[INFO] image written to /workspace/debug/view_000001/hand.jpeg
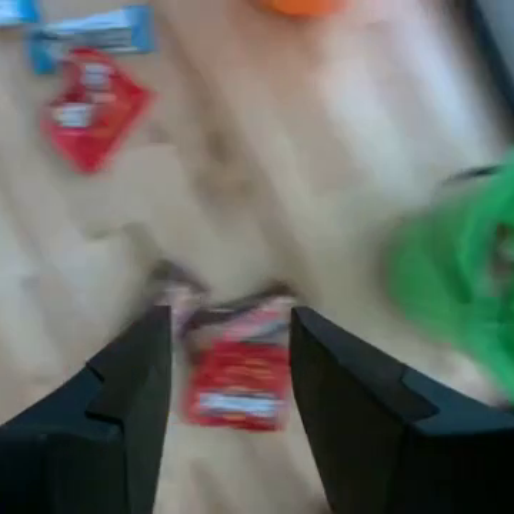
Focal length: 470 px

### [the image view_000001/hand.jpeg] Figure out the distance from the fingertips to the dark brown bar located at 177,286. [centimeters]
~23cm

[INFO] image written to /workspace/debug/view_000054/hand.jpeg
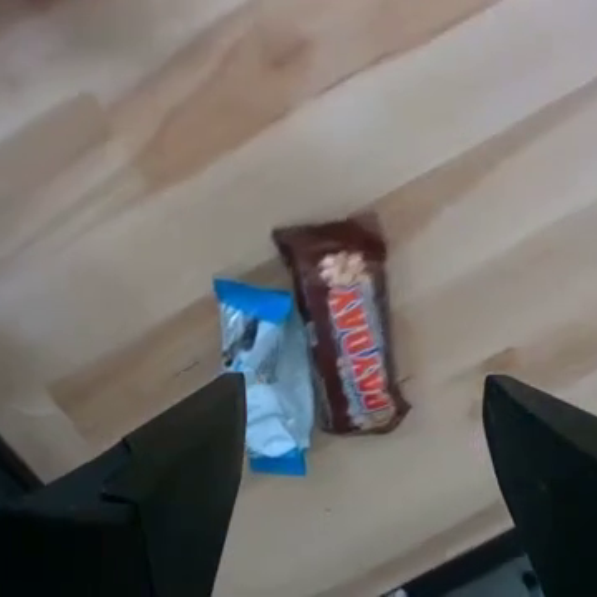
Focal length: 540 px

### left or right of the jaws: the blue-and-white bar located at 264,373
Left

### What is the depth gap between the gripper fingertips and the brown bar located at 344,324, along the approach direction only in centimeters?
~10cm

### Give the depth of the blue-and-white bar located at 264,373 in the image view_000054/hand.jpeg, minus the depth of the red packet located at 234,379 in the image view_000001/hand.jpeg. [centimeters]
-13cm

